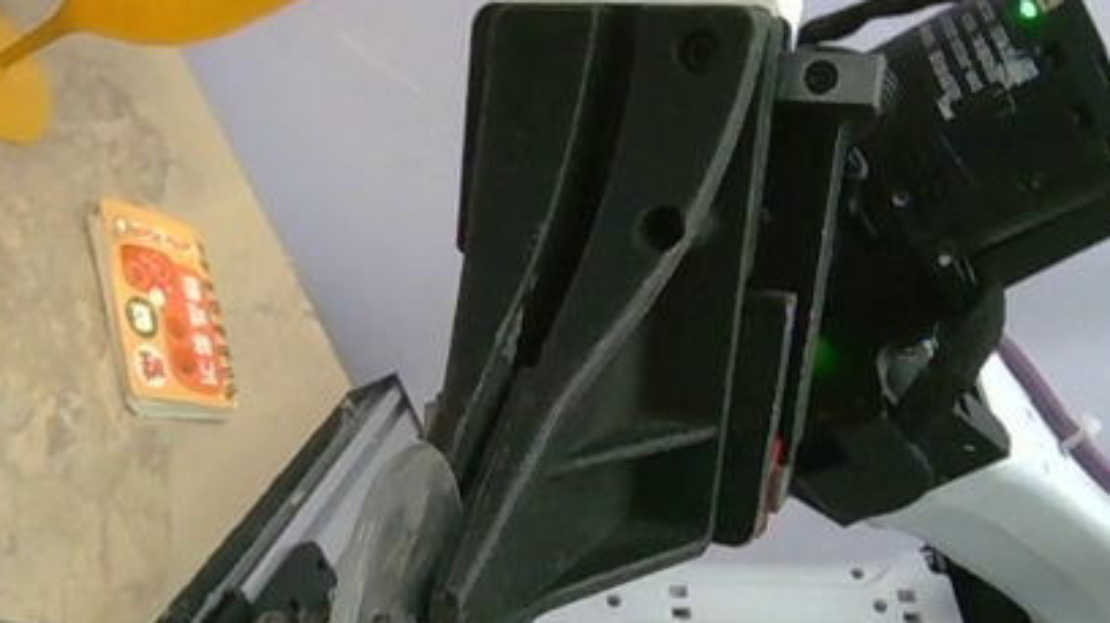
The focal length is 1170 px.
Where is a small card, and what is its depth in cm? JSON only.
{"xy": [161, 308], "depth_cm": 59.7}
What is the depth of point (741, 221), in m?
0.209
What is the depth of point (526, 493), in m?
0.186
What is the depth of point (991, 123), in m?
0.260
